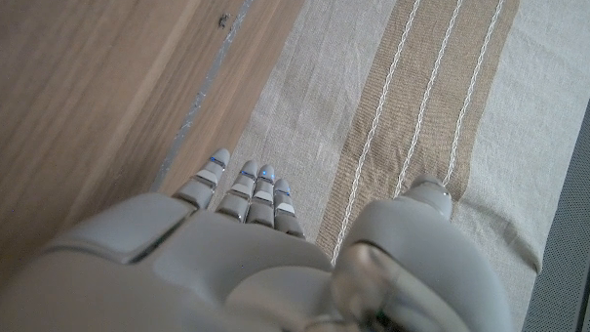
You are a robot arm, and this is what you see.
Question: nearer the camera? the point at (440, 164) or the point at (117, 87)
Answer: The point at (117, 87)

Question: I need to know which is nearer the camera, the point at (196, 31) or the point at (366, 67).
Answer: The point at (196, 31)

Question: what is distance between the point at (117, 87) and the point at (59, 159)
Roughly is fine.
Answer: 2 in

